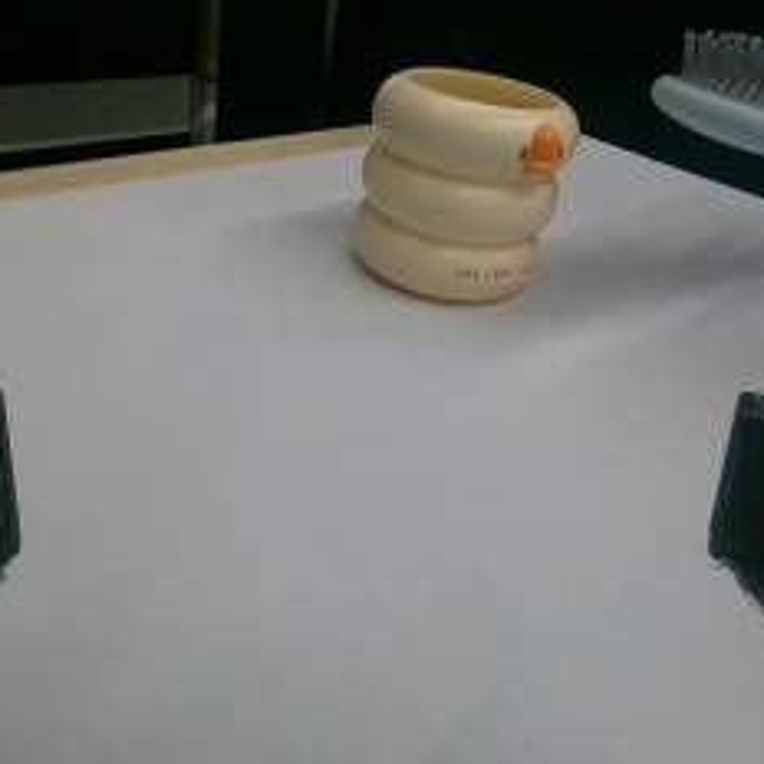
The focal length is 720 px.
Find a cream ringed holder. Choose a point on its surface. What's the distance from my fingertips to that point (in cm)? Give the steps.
Where the fingertips would meet: pixel (364, 409), depth ≈ 11.2 cm
Cream ringed holder: pixel (482, 126), depth ≈ 32.0 cm
Ahead = object depth - fingertip depth = 32.0 - 11.2 = 20.8 cm
Right of the fingertips ≈ 7.3 cm
Down from the fingertips ≈ -11.5 cm
Straight-line distance = sqrt(ahead^2 + right^2 + down^2) = sqrt(20.8^2 + 7.3^2 + (-11.5)^2) = 24.9 cm
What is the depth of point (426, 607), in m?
0.208
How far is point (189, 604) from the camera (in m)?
0.198
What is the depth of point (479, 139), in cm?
32.1
